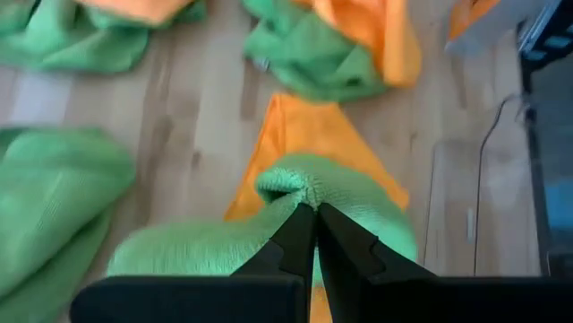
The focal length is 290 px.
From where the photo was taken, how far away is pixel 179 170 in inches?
12.09

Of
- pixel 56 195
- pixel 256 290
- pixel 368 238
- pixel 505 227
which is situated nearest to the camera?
pixel 256 290

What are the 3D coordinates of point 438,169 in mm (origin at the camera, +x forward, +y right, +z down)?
(372, 192, 6)

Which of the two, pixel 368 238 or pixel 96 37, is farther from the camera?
pixel 96 37

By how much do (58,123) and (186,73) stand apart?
5.45 inches

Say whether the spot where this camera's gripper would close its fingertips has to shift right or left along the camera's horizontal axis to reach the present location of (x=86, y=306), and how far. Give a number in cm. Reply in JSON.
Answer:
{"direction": "left", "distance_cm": 3.6}

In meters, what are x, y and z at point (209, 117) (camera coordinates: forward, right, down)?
(0.325, -0.090, -0.053)

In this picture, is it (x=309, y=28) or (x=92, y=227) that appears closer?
(x=92, y=227)

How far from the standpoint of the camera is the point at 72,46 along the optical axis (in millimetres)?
289

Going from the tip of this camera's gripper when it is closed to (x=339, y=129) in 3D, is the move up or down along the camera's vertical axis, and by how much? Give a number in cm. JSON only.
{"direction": "up", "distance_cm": 5.9}

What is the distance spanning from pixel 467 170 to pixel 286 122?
0.837ft

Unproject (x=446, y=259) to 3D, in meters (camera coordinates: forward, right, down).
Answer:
(0.349, 0.191, 0.115)

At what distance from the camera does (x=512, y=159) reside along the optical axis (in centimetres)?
39.9

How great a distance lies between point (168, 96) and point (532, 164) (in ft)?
1.604

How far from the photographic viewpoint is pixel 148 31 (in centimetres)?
32.5

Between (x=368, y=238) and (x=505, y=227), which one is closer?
(x=368, y=238)

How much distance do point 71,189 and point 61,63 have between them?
0.137 meters

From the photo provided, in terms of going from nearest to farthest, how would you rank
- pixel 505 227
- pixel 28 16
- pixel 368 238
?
pixel 368 238 < pixel 28 16 < pixel 505 227

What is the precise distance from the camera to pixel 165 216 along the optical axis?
295 millimetres

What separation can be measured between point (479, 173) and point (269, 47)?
1.036 feet

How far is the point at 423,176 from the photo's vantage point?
1.198ft

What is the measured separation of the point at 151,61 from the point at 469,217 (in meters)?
0.428

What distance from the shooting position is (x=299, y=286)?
0.128ft

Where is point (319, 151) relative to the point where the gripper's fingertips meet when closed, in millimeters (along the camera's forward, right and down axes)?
(197, 22, -33)

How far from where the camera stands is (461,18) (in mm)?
384

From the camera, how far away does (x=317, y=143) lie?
31.0 cm

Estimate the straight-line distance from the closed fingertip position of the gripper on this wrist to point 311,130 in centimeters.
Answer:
21.2
